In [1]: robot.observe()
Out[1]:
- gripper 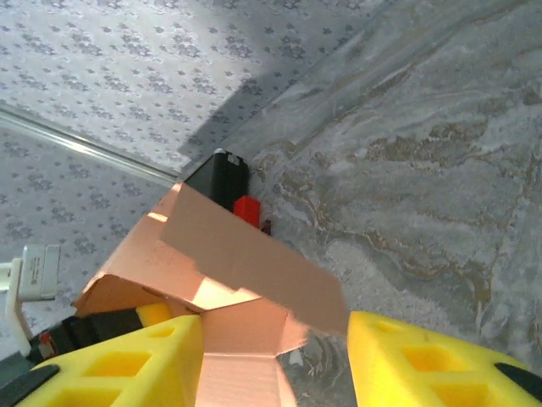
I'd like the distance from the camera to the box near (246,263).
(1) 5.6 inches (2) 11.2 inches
(1) 5.6 inches
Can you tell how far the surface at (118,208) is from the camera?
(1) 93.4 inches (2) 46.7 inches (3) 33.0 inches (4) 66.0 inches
(3) 33.0 inches
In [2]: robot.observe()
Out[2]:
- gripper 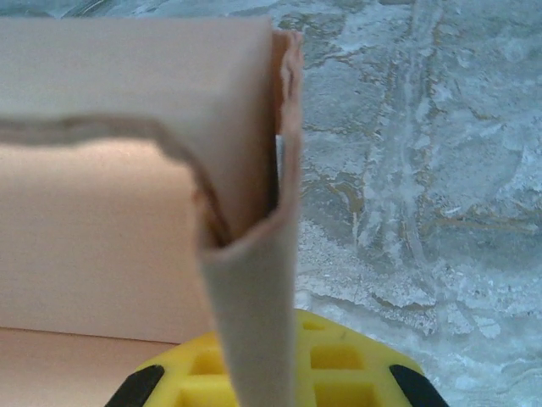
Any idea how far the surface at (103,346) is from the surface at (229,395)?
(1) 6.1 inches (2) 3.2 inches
(2) 3.2 inches
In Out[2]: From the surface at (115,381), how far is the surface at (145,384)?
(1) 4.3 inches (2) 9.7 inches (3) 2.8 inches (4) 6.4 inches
(3) 2.8 inches
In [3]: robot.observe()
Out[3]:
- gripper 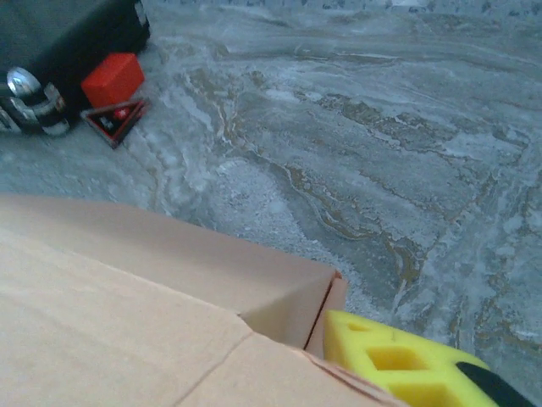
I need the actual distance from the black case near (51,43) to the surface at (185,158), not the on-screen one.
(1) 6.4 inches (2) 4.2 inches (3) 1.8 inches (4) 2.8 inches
(1) 6.4 inches
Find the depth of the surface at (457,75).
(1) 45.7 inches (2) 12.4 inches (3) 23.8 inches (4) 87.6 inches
(2) 12.4 inches
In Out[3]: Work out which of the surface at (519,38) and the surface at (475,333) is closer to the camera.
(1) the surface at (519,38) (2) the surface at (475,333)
(2) the surface at (475,333)
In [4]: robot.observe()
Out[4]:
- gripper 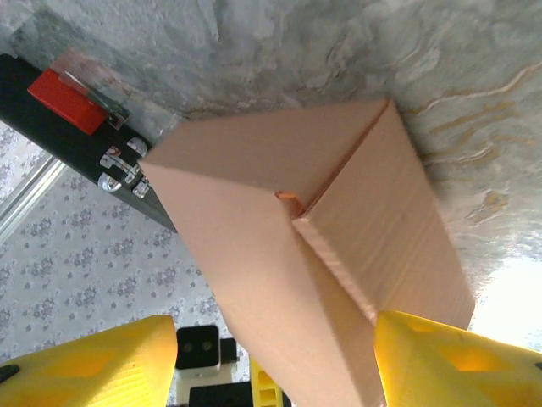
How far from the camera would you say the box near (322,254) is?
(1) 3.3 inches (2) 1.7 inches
(1) 3.3 inches
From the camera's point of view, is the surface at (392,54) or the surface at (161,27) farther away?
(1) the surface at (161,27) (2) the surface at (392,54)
(1) the surface at (161,27)
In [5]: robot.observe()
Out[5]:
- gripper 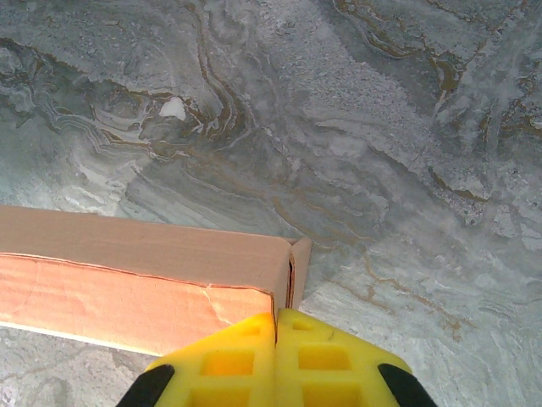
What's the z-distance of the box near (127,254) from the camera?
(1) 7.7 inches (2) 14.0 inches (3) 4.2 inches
(3) 4.2 inches
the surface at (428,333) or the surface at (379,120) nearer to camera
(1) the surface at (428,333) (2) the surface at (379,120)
(1) the surface at (428,333)
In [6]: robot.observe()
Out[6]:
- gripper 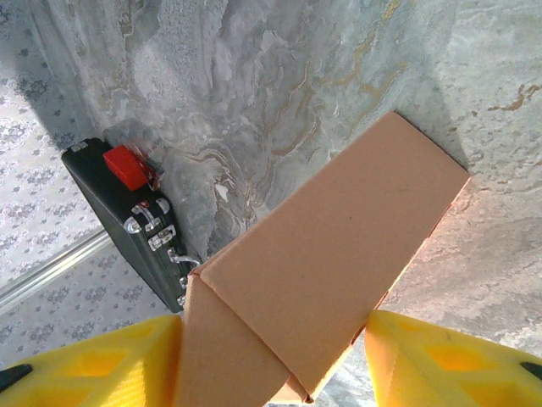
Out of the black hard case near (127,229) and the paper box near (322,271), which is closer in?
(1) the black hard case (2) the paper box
(2) the paper box
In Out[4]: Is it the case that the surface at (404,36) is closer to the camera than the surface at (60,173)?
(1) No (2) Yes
(2) Yes
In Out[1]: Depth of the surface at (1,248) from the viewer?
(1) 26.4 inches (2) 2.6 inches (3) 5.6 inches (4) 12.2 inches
(1) 26.4 inches
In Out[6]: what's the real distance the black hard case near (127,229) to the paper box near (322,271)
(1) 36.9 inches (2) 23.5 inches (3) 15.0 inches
(3) 15.0 inches
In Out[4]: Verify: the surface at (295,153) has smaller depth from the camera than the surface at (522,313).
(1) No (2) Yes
(2) Yes
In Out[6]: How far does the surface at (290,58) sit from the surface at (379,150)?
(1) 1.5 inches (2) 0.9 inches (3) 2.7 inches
(3) 2.7 inches
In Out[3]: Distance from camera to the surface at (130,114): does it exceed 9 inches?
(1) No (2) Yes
(2) Yes
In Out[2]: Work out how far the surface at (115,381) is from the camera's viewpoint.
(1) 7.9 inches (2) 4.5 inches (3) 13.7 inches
(2) 4.5 inches
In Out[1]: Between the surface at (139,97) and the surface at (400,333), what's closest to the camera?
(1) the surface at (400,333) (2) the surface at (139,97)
(1) the surface at (400,333)
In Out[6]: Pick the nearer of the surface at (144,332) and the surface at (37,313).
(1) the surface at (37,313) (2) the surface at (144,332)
(2) the surface at (144,332)
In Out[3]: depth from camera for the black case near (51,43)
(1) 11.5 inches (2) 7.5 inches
(1) 11.5 inches
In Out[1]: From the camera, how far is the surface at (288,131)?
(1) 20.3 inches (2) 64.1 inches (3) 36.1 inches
(1) 20.3 inches
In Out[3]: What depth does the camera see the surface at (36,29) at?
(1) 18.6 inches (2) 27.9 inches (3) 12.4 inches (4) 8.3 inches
(3) 12.4 inches
